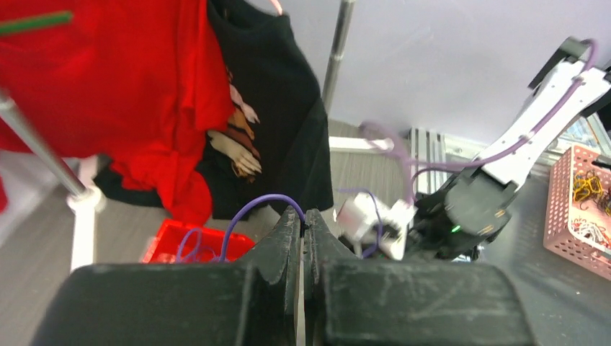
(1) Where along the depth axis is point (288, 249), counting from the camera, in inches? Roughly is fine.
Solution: Approximately 4 inches.
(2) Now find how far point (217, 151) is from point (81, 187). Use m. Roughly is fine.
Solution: Approximately 0.25 meters.
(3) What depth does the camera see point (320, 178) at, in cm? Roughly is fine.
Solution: Approximately 44 centimeters.
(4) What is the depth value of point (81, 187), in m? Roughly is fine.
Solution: Approximately 0.55 meters.
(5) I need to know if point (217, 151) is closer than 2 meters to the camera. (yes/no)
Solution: Yes.
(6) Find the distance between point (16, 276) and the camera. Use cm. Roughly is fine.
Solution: Approximately 51 centimeters.
